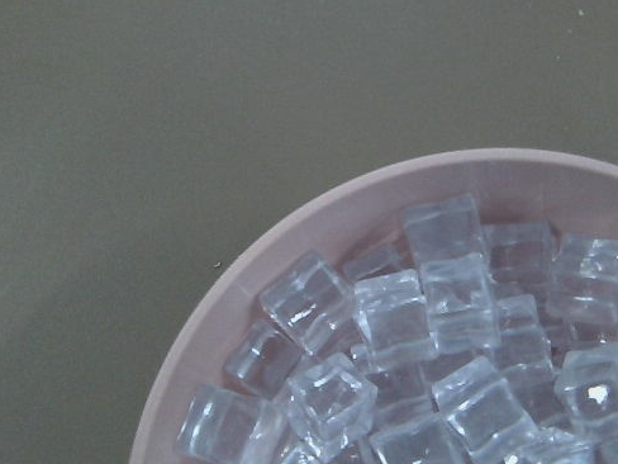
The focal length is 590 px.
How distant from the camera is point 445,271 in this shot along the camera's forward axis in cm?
18.4

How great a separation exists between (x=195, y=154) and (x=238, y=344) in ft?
0.385

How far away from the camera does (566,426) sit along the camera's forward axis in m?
0.180

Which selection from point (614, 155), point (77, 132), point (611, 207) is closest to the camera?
point (611, 207)

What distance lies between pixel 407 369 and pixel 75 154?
18.3cm

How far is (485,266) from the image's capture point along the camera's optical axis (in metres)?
0.184

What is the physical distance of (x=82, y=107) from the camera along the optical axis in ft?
0.917

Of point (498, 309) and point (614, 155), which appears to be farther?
point (614, 155)

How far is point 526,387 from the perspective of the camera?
0.184m

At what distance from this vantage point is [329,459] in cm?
18.6

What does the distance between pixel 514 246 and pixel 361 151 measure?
93 mm

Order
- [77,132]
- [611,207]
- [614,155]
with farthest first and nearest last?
[77,132], [614,155], [611,207]

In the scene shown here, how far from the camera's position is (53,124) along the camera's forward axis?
0.279 meters

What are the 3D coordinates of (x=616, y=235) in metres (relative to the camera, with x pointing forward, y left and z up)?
(0.185, -0.099, -0.001)

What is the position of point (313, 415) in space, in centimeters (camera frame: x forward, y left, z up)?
(18.5, -0.1, -5.7)

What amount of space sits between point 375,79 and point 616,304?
14.5cm

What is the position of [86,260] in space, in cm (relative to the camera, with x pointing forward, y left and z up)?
(26.8, 9.9, -1.3)

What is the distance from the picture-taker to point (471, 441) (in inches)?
7.22

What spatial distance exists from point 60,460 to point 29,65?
18.0cm

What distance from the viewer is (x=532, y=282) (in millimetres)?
191

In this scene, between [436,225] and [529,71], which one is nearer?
[436,225]

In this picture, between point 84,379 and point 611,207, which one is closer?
point 611,207

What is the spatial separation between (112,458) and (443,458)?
147mm
